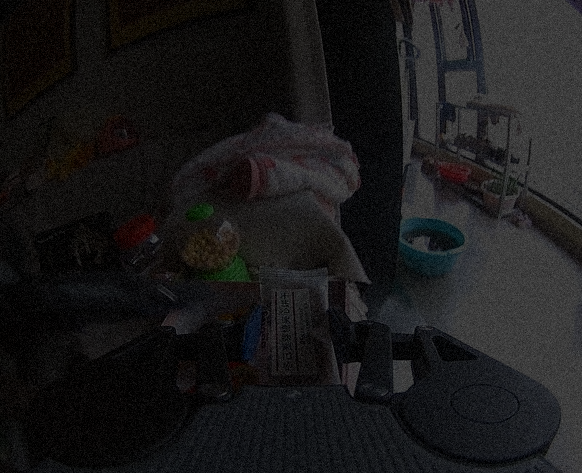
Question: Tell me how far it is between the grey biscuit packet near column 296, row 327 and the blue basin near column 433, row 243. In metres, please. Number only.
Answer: 1.359

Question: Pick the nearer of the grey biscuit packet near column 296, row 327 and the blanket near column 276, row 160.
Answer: grey biscuit packet

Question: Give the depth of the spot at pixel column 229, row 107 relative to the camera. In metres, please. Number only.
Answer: 1.012

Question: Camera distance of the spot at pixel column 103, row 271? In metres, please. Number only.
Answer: 0.388

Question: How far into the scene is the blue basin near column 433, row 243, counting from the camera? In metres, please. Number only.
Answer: 1.285

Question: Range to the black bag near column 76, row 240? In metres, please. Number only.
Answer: 0.372

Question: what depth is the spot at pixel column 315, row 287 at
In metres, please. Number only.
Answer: 0.152

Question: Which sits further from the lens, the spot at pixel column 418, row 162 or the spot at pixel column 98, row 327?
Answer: spot at pixel column 418, row 162

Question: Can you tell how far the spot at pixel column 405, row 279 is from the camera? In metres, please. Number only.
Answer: 1.194

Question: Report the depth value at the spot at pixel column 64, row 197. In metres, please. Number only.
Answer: 0.905

